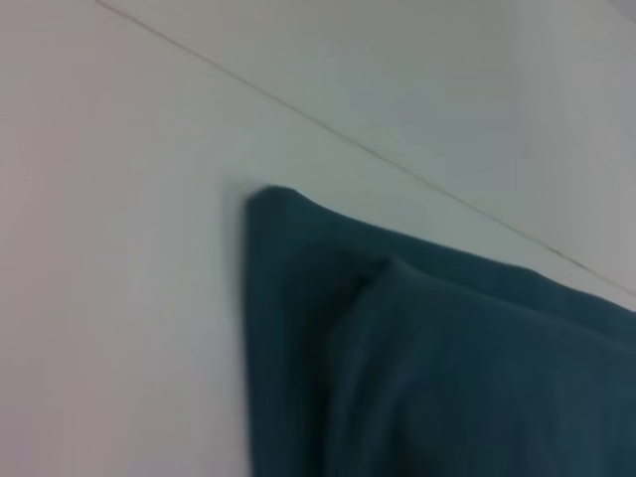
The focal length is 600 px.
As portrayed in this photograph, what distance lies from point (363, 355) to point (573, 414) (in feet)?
0.408

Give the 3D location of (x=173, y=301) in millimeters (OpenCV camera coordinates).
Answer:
(-47, 20, 205)

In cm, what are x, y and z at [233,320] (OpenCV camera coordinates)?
(-2.8, 2.8, 21.5)

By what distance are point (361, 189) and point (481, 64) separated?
0.232 m

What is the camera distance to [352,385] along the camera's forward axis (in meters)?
0.221

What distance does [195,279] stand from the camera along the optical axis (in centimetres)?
21.5

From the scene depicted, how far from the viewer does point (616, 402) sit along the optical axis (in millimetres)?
322

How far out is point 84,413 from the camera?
17.1 centimetres

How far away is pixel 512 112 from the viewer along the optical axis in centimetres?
45.5

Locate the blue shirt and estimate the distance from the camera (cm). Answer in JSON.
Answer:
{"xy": [447, 378], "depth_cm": 24.7}

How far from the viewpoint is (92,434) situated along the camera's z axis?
0.556 feet

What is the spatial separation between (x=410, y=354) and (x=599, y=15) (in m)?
0.708

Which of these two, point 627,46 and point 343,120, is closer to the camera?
point 343,120

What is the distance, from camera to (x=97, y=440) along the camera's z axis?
0.170 meters

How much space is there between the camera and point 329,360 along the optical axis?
0.735 feet

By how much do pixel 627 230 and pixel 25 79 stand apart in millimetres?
425

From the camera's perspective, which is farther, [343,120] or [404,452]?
[343,120]

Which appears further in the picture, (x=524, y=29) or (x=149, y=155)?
(x=524, y=29)
